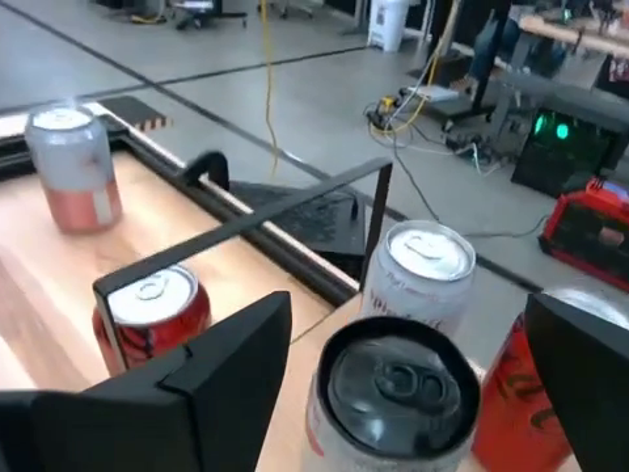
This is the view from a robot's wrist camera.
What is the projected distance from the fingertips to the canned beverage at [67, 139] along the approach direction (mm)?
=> 303 mm more.
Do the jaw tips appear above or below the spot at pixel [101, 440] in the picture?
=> The jaw tips appear above the spot at pixel [101, 440] in the picture.
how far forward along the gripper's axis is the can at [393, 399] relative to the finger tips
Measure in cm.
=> 0.9 cm or so.
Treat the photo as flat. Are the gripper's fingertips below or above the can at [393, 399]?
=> In the photo, the gripper's fingertips are above the can at [393, 399].
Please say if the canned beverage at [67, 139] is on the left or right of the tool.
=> Hmm, left.
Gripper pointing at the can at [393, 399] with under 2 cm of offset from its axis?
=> No.
